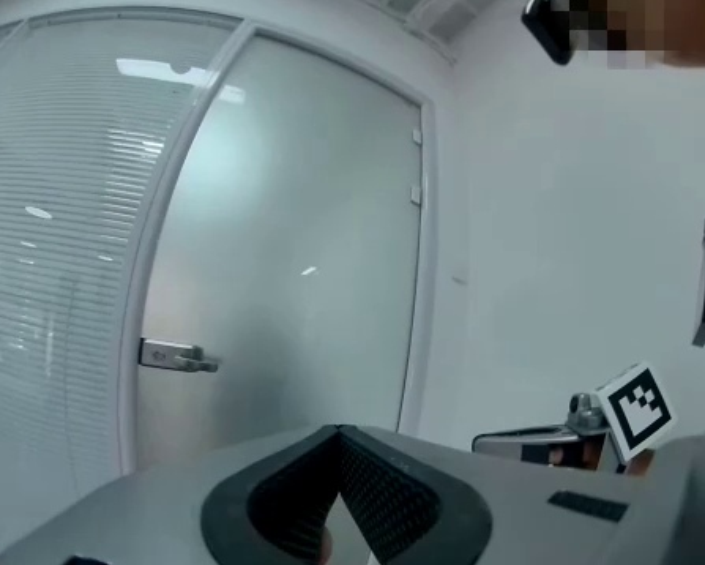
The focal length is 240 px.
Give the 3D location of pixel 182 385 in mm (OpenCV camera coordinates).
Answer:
(-446, 264, 496)

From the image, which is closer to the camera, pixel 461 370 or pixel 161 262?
pixel 161 262

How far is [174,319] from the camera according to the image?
515mm

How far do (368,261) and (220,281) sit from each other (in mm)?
472

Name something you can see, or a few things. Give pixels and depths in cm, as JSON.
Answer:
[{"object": "handle", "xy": [172, 357], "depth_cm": 49.6}, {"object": "door", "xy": [283, 259], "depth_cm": 67.4}]

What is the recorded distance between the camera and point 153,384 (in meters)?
0.460

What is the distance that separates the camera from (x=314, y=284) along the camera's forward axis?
2.338ft

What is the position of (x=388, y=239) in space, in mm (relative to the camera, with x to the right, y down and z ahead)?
(131, -158, 865)

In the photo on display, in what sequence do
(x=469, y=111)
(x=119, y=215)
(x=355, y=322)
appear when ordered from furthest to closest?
(x=469, y=111) → (x=355, y=322) → (x=119, y=215)

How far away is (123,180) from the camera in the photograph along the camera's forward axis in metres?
0.454

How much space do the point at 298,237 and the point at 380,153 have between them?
50.1 centimetres

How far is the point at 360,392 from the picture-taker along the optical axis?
746mm

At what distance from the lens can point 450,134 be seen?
1.132m

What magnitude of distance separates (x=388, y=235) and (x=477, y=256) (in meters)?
0.435

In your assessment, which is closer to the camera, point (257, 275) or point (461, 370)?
point (257, 275)

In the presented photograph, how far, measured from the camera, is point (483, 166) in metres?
1.053

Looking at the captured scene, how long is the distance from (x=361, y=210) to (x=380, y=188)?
0.135 m

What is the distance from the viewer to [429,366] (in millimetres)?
863
